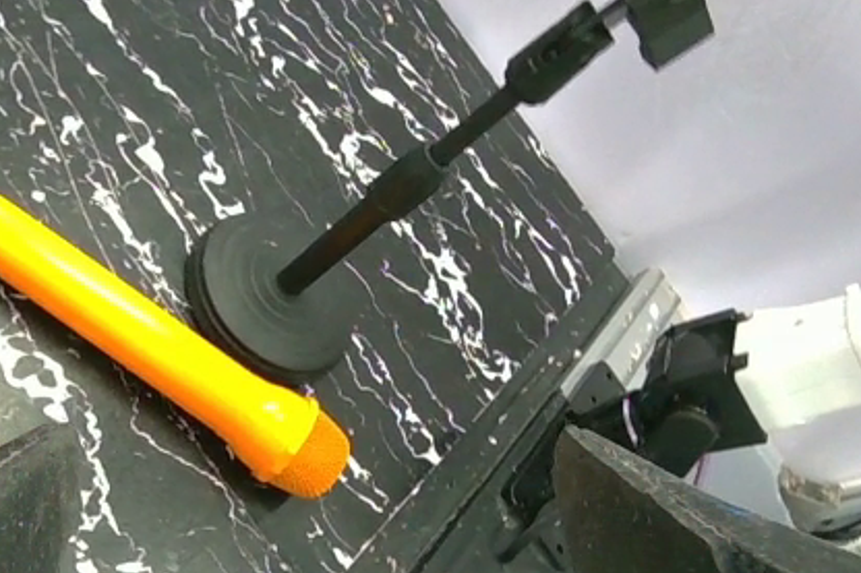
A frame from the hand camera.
Right now, the orange microphone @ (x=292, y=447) is 9.8in from the gripper tips.
